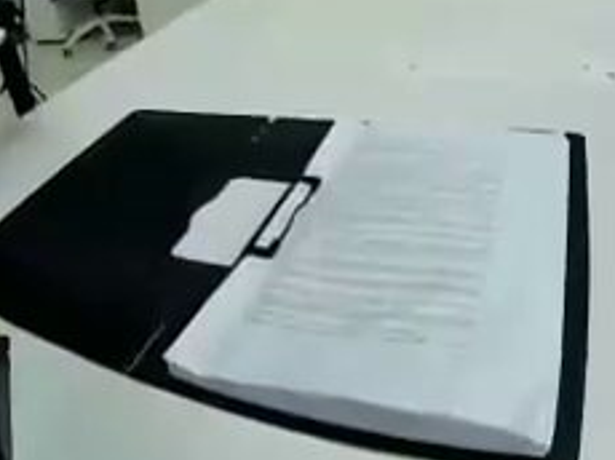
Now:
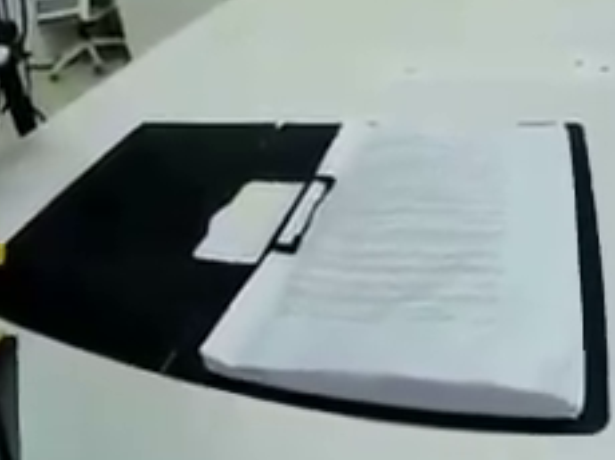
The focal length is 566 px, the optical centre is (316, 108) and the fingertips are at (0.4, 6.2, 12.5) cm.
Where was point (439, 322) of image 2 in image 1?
[412, 343]
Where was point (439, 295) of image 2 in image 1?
[415, 314]
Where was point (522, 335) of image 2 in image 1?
[496, 363]
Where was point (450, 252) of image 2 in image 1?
[430, 268]
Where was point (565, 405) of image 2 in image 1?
[532, 443]
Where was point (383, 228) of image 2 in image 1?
[364, 237]
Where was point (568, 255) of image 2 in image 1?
[553, 277]
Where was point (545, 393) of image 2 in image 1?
[511, 429]
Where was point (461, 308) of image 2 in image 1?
[435, 330]
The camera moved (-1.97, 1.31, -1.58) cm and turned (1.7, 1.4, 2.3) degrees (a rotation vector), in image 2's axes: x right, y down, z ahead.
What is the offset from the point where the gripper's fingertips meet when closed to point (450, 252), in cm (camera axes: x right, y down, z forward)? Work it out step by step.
Match in image 1: (430, 268)
Lens distortion: small
With the camera's turn undone = (430, 268) rotated by (-1.7, -1.4, -2.3) degrees = (423, 281)
Shift in y = 281 - 252 = 29 px
Pixels from centre = 281 - 108 = 173 px
Depth = (focal length * move down - pixels from centre * move ahead) / shift = (566 * 1.31 - 173 * (-1.58)) / 29 = (741.46 - (-273.34)) / 29 = 1014.8 / 29 = 35.0 cm
Right of the camera ~ 8.6 cm
Down from the camera ~ 9.4 cm
From the fingertips = (right, down, depth) - fingertips = (8.6, 9.4, 35.0) - (0.4, 6.2, 12.5) = (8.2, 3.2, 22.5) cm
Is that point where the fingertips would close? no
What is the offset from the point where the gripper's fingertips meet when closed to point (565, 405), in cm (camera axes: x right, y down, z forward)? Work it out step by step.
Match in image 1: (532, 443)
Lens distortion: too large to triangulate
Depth by eye ~ 23.2 cm
Right of the camera ~ 12.3 cm
Down from the camera ~ 14.6 cm
From the fingertips = (right, down, depth) - fingertips = (12.3, 14.6, 23.2) - (0.4, 6.2, 12.5) = (11.9, 8.4, 10.7) cm
Is that point where the fingertips would close? no
